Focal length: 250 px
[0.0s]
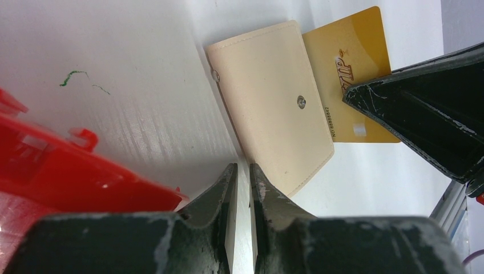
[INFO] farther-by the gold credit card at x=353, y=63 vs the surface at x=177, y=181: 2.6 centimeters.
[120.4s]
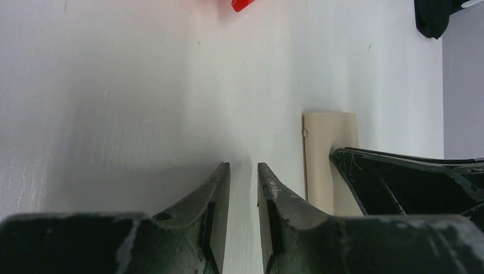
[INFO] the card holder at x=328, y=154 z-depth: 21.1 centimeters.
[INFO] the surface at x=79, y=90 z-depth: 10.5 centimeters.
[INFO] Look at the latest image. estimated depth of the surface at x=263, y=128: 17.5 centimeters.
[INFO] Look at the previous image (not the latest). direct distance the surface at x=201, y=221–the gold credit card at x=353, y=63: 14.1 centimeters.
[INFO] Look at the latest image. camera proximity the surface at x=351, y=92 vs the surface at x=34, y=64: The surface at x=34, y=64.
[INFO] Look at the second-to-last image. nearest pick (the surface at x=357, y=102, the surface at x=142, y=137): The surface at x=142, y=137.
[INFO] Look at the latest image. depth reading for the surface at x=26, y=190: 9.3 centimeters.
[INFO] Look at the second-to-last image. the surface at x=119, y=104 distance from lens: 11.4 centimeters.
